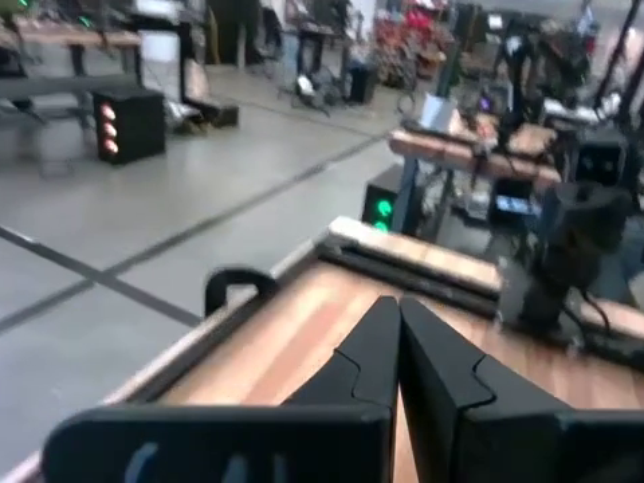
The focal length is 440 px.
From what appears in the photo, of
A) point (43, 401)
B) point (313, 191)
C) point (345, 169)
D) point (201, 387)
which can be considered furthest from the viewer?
point (345, 169)

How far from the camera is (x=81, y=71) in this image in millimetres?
3462

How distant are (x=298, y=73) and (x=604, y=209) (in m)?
5.682

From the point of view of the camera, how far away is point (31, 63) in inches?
124.46

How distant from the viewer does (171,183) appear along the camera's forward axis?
3202 mm

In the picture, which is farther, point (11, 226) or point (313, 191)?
point (313, 191)

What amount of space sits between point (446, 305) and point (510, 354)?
126 mm

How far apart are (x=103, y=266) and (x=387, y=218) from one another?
1.402 metres

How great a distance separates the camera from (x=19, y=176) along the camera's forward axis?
302.6 centimetres

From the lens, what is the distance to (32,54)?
320.1 cm

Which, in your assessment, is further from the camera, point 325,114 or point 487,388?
point 325,114

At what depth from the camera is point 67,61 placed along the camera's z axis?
3423 millimetres

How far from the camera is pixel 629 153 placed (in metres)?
0.386

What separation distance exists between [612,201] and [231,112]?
455.7 centimetres

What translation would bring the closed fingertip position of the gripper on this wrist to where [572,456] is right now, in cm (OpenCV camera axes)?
(0.1, -0.1, -7.3)

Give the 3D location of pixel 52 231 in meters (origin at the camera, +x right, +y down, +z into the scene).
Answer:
(-1.422, -0.053, 2.445)

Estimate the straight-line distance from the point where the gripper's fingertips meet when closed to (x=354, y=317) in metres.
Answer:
0.518

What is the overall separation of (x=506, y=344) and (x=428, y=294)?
141 millimetres

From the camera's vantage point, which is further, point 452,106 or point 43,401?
point 452,106

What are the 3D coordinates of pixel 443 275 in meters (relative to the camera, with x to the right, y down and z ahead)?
(0.206, 0.058, 0.717)

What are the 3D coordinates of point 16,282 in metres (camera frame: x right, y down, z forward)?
(-1.329, 0.180, 2.024)

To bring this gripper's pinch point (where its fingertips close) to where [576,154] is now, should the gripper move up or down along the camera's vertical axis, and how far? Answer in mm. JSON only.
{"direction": "up", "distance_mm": 106}

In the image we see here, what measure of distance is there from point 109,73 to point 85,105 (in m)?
0.335

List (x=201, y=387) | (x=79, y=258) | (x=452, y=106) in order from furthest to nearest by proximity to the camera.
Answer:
(x=79, y=258), (x=452, y=106), (x=201, y=387)

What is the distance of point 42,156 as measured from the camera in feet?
11.059

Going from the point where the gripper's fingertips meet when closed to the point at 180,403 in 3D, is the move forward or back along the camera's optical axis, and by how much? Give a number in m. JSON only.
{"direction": "forward", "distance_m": 0.355}

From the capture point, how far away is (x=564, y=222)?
13.59 inches
